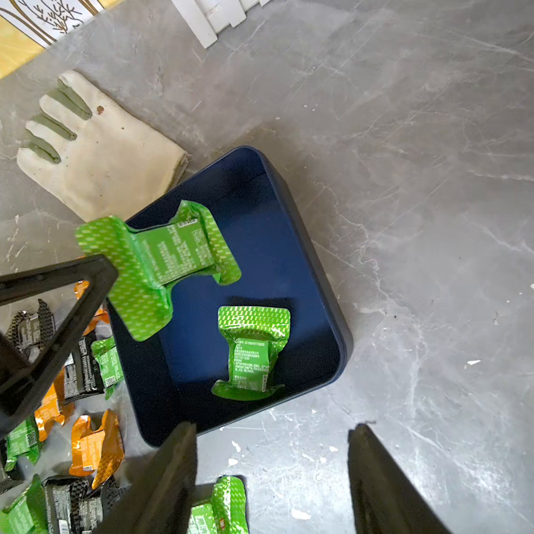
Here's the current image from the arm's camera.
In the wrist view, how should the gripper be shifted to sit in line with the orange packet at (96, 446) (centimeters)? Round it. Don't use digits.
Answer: left: eighteen centimetres, then down: twenty-one centimetres
